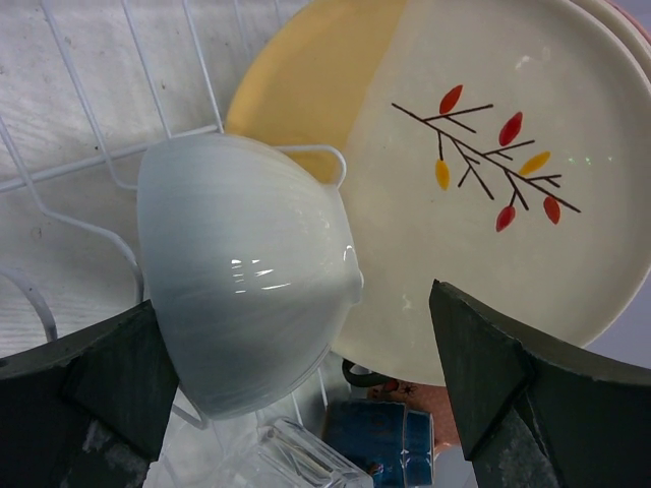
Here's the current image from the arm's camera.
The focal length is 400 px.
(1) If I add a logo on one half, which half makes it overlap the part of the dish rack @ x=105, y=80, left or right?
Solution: left
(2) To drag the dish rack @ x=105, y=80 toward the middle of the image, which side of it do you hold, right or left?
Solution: right
